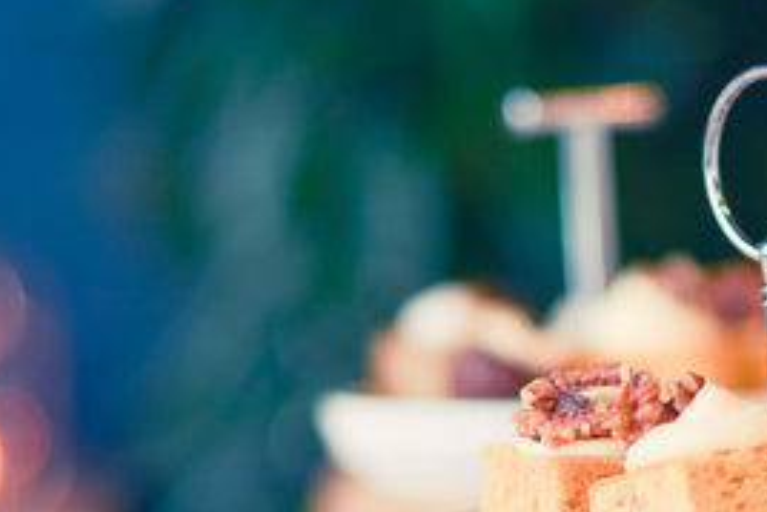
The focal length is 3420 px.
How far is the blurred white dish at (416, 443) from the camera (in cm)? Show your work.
Opposite edges: (314, 425), (512, 434)
Physical span ≈ 6.6 cm
Span in the image = √((512 − 314)² + (434 − 425)²) = 198 px
Distance = focal length × physical span ÷ span in the image = 3420 × 6.6 ÷ 198 = 114.0 cm
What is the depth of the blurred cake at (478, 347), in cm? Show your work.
Opposite edges: (367, 350), (566, 351)
Physical span ≈ 6.9 cm
Span in the image = √((566 − 367)² + (351 − 350)²) = 199 px
Distance = focal length × physical span ÷ span in the image = 3420 × 6.9 ÷ 199 = 118.6 cm
